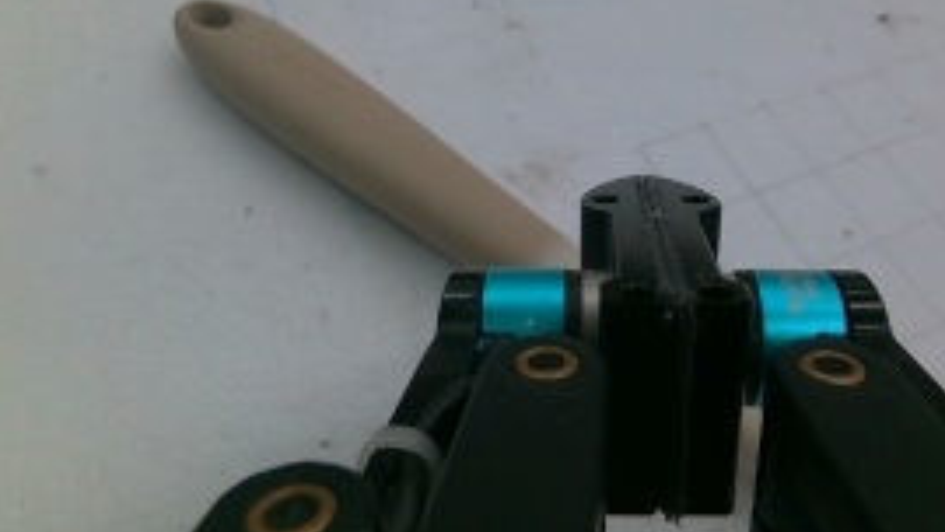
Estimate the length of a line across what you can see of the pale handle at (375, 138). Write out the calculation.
True size ~ 2.0 cm
Edges: (345, 182), (397, 107)
Apparent size = sqrt((397 - 345)**2 + (182 - 107)**2) = 91 px
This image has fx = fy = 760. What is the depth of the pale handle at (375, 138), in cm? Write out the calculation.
Depth = focal length * true size / apparent size = 760 * 2.0 / 91 = 16.7 cm
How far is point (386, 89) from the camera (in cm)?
19.6
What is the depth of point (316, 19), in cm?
21.1
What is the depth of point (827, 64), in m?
0.217
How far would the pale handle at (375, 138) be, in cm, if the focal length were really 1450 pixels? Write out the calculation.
Depth = focal length * true size / apparent size = 1450 * 2.0 / 91 = 31.9 cm
